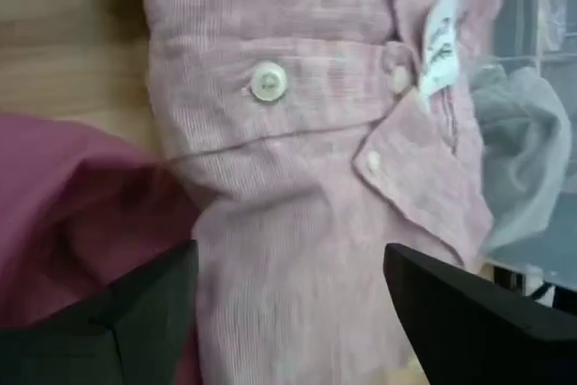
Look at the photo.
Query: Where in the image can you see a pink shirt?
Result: (345, 214)
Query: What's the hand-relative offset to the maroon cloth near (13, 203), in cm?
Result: 6.7 left; 2.7 up; 2.3 back
